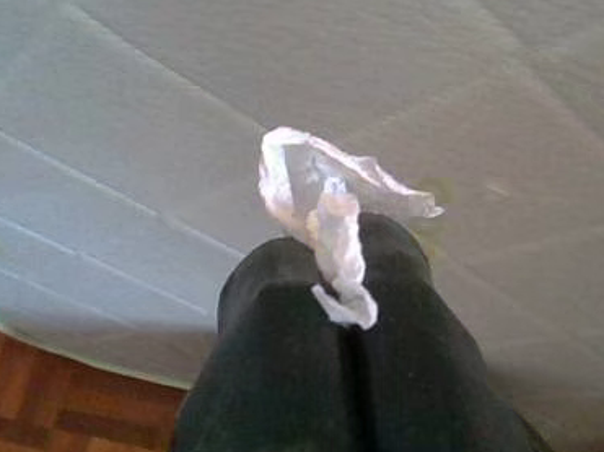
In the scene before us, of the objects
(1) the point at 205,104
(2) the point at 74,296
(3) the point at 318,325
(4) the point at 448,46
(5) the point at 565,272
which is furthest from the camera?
(2) the point at 74,296

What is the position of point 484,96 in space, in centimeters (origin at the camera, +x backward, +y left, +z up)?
(-21.3, -5.9, 4.2)

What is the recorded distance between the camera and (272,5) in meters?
0.197

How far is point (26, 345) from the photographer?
840 millimetres

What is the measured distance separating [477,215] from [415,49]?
0.338 ft

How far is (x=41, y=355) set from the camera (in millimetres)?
831

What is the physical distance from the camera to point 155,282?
486mm

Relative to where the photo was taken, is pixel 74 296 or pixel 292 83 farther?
pixel 74 296

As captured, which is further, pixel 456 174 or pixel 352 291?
pixel 456 174

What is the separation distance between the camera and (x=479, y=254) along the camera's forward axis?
1.035 feet

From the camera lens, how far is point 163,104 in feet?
0.849

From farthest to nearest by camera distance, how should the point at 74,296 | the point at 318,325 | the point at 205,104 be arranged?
the point at 74,296
the point at 205,104
the point at 318,325

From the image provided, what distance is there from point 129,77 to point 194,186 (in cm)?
8.2

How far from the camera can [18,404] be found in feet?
2.658

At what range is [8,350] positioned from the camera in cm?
83.7

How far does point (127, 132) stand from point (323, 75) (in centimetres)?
10.5

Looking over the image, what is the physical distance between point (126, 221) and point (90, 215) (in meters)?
0.022

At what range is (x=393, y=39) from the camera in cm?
19.9

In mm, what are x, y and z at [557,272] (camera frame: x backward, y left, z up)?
(-317, -124, -23)

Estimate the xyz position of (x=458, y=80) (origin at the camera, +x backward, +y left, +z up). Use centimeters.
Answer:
(-20.9, -5.0, 4.6)

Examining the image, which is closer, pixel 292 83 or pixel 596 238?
pixel 292 83

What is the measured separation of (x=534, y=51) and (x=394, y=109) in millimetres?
53

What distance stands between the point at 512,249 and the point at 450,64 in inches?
5.11
